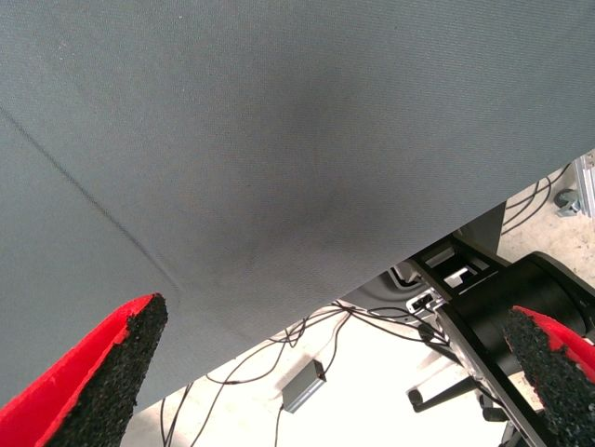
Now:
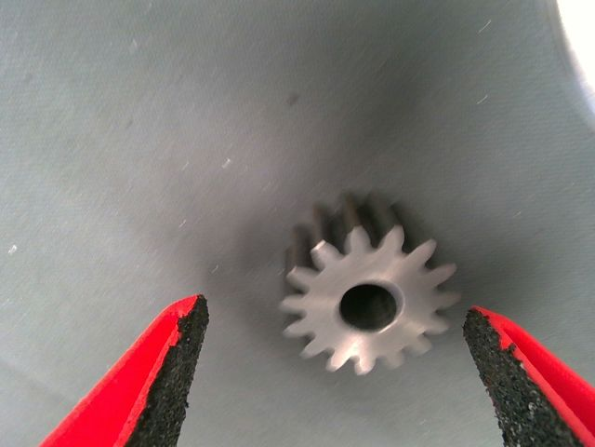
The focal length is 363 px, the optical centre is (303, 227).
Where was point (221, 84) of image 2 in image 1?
out of view
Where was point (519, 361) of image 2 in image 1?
on the gripper
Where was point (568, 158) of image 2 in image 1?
out of view
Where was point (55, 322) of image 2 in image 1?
out of view
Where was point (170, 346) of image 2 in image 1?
on the gripper
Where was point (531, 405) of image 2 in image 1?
on the gripper
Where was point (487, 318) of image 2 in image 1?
on the gripper
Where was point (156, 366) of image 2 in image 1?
on the gripper
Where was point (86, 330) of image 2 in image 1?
out of view
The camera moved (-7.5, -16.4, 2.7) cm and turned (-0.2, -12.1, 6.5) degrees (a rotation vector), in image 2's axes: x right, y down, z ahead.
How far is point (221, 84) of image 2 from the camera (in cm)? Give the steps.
Match in image 1: out of view, so can't triangulate
Depth: about 8.7 cm
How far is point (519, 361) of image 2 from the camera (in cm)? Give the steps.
Match in image 1: it moves with the camera, so can't triangulate
Depth: about 7.3 cm
